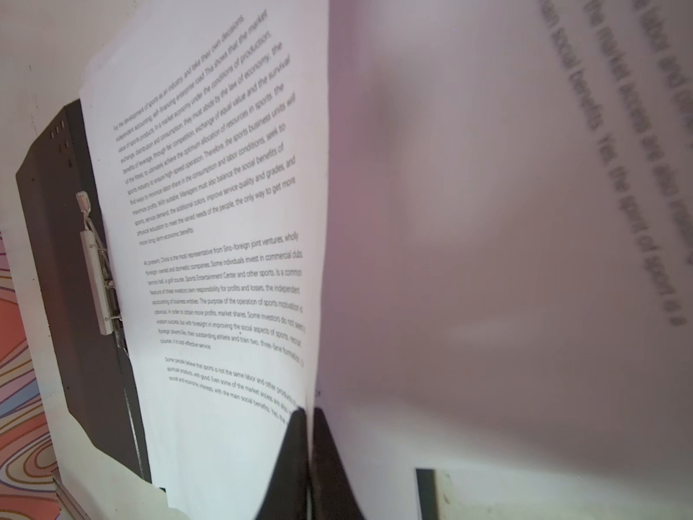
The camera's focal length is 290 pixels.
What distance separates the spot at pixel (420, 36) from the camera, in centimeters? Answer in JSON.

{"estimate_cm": 8.8}

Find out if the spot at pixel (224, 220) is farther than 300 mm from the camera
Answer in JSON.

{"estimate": false}

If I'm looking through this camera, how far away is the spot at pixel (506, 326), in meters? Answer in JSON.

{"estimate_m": 0.092}

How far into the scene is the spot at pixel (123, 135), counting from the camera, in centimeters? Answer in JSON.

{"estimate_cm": 17.1}

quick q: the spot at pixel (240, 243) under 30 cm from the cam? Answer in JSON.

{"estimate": true}

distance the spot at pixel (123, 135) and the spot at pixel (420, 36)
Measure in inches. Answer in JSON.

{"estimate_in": 7.3}

